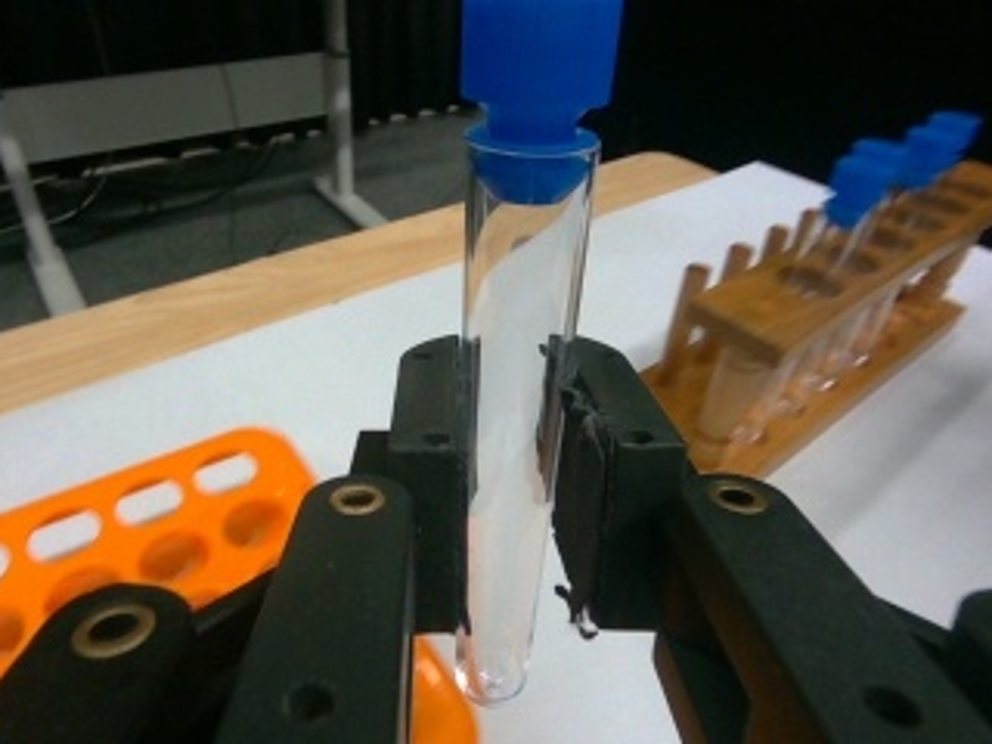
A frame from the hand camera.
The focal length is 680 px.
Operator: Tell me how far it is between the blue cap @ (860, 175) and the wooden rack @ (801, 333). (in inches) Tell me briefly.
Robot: The estimated distance from the wooden rack @ (801, 333) to the blue cap @ (860, 175) is 2.1 inches.
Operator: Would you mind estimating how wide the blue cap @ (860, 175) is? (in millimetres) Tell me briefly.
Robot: A grasp on the blue cap @ (860, 175) requires a jaw opening of about 15 millimetres.
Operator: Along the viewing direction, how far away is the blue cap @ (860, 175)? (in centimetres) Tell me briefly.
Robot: The camera is separated from the blue cap @ (860, 175) by 21.2 centimetres.
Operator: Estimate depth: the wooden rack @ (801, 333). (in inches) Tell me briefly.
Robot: The estimated depth of the wooden rack @ (801, 333) from the camera is 8.3 inches.
